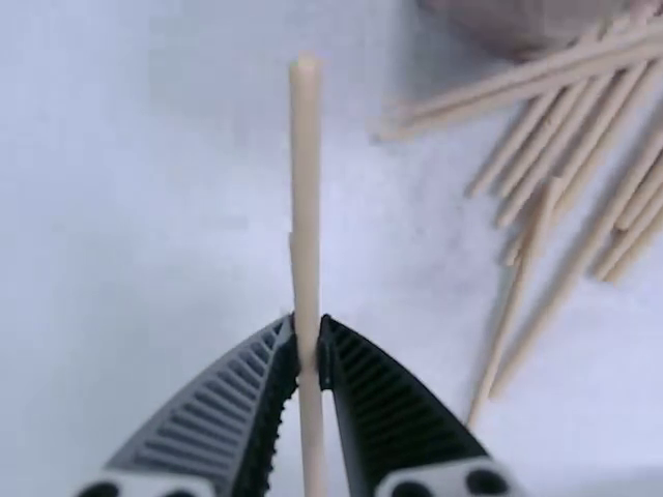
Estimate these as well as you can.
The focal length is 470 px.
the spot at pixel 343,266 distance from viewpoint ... 20.9 cm
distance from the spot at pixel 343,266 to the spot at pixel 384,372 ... 10.2 cm
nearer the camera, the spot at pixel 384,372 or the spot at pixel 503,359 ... the spot at pixel 384,372
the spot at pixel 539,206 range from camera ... 18.4 cm
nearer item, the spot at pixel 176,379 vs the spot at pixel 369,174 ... the spot at pixel 369,174
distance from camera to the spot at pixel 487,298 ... 20.3 cm
